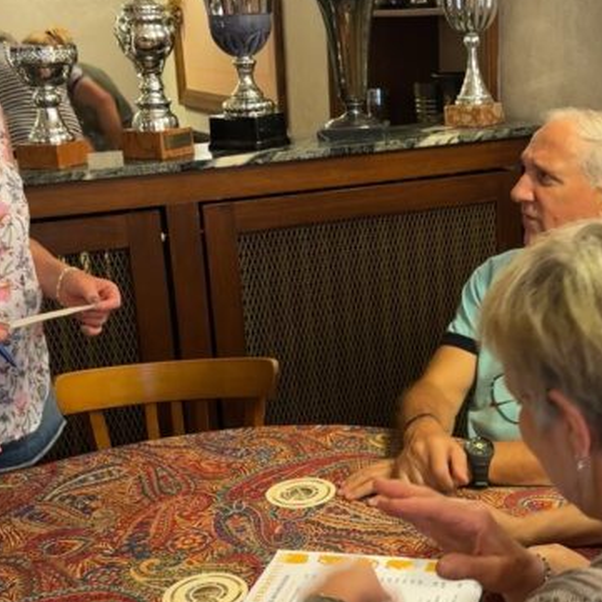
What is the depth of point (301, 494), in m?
1.618
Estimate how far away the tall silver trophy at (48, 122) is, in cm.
240.4
